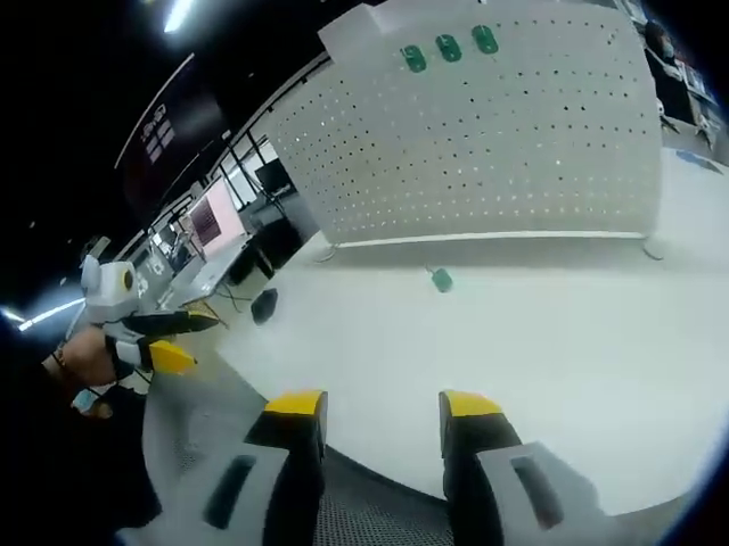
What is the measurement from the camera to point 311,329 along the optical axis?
39.2 cm

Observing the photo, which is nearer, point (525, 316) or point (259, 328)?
point (525, 316)

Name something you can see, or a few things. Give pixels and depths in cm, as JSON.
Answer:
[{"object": "upright white perforated plate", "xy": [501, 148], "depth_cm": 26.9}, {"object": "white table", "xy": [570, 375], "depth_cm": 16.7}]

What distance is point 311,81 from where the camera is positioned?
30.0cm

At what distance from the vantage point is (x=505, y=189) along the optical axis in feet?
1.016

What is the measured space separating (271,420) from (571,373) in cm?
24.9

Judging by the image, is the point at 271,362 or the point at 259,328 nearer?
the point at 271,362

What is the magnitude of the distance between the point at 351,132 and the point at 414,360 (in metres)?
0.366

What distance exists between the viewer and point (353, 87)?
0.945ft

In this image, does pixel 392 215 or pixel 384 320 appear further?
pixel 392 215

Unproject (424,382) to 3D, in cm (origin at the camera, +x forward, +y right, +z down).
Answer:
(24.1, 4.8, 11.1)

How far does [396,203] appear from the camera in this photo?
0.425 metres

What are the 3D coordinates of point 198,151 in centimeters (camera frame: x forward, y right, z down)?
(46.7, -51.6, -36.5)

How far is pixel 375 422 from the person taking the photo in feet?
0.735

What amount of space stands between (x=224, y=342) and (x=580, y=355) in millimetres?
664

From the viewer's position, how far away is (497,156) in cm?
28.0

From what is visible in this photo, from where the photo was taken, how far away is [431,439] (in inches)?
7.39

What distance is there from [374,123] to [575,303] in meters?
0.385
